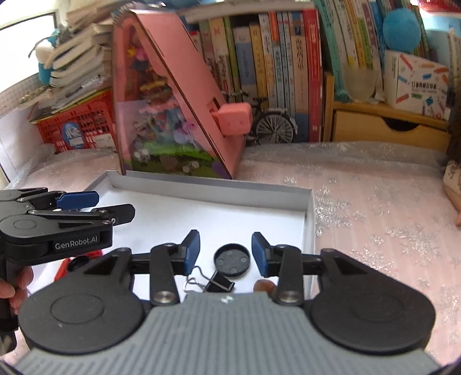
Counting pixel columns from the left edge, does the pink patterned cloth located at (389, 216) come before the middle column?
No.
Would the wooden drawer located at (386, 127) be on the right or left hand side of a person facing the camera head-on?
Left.
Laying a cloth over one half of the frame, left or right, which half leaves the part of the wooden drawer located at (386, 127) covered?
Right.
